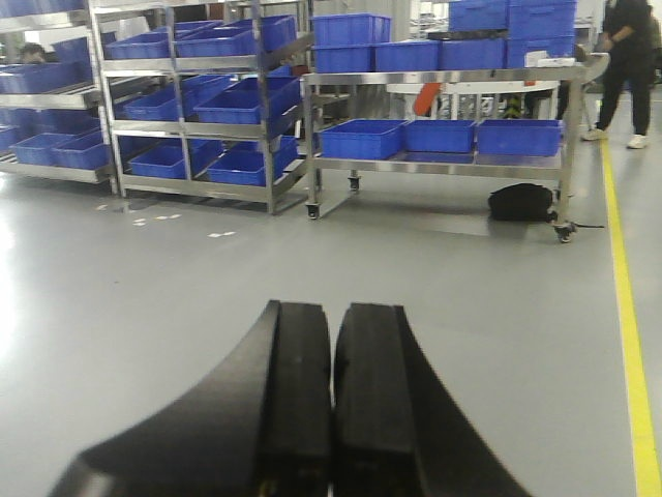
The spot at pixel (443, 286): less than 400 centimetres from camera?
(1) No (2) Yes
2
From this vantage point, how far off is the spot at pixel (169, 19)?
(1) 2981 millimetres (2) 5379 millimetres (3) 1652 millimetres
1
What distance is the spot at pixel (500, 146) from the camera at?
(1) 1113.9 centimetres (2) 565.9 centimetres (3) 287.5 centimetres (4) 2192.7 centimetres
3
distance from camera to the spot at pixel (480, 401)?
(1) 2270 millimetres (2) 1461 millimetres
2
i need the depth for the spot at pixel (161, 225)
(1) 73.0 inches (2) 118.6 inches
2
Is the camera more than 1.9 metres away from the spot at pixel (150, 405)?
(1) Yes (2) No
2
